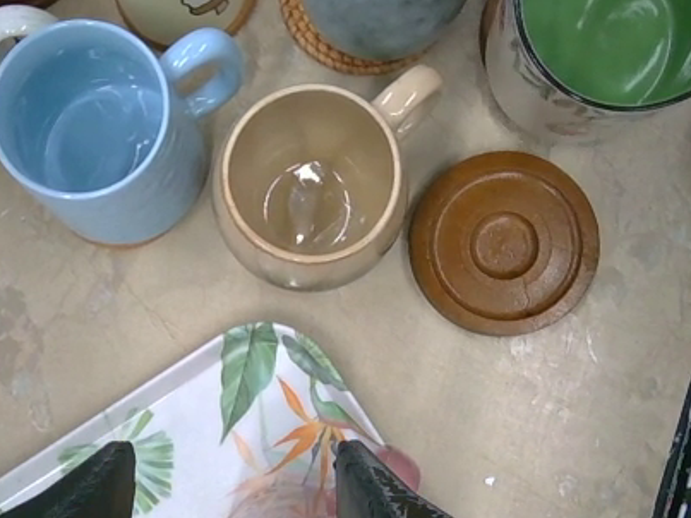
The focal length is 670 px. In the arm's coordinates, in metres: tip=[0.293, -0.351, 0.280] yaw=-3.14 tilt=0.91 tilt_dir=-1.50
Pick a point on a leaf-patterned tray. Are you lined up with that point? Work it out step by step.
Leaf-patterned tray: pixel (256, 403)
Going straight down, the gripper lands at: (289, 420)
Error right in the image ≈ -0.020 m
Error up in the image ≈ 0.010 m
Image right, in the arm's axes = (cos(yaw), sin(yaw)) = (cos(-3.14), sin(-3.14)) = (-1.000, -0.002)
Image up, in the arm's axes = (-sin(yaw), cos(yaw)) = (0.002, -1.000)
Move = error right × image right + error up × image up = -0.020 × (-1.000, -0.002) + 0.010 × (0.002, -1.000) = (0.020, -0.010) m
New position = tip + move = (0.293, -0.351) + (0.020, -0.010) = (0.313, -0.361) m
Distance to move = √(0.020² + (-0.010)²) = 0.022 m
Lined up (within 0.02 m)? 0.022 ≥ 0.02, so no
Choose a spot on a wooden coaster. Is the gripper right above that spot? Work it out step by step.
Wooden coaster: pixel (302, 31)
Going straight down, the gripper lands at: (289, 420)
Error right in the image ≈ 0.009 m
Error up in the image ≈ 0.237 m
Image right, in the arm's axes = (cos(yaw), sin(yaw)) = (cos(-3.14), sin(-3.14)) = (-1.000, -0.002)
Image up, in the arm's axes = (-sin(yaw), cos(yaw)) = (0.002, -1.000)
Move = error right × image right + error up × image up = 0.009 × (-1.000, -0.002) + 0.237 × (0.002, -1.000) = (-0.009, -0.237) m
New position = tip + move = (0.293, -0.351) + (-0.009, -0.237) = (0.284, -0.588) m
Distance to move = √((-0.009)² + (-0.237)²) = 0.237 m
Lined up (within 0.02 m)? 0.237 ≥ 0.02, so no
